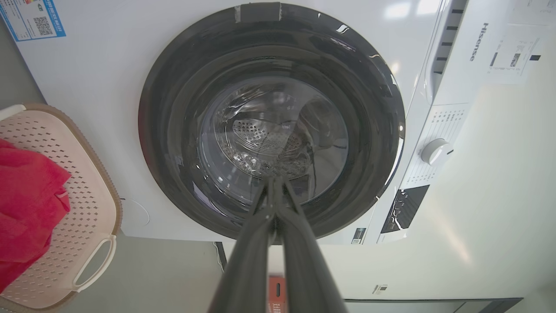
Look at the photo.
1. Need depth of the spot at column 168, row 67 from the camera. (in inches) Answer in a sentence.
The camera is separated from the spot at column 168, row 67 by 15 inches.
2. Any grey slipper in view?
no
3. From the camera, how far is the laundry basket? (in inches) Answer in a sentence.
In camera coordinates, the laundry basket has a depth of 19 inches.
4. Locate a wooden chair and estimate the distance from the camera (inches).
I don't see the wooden chair anywhere in the frame.
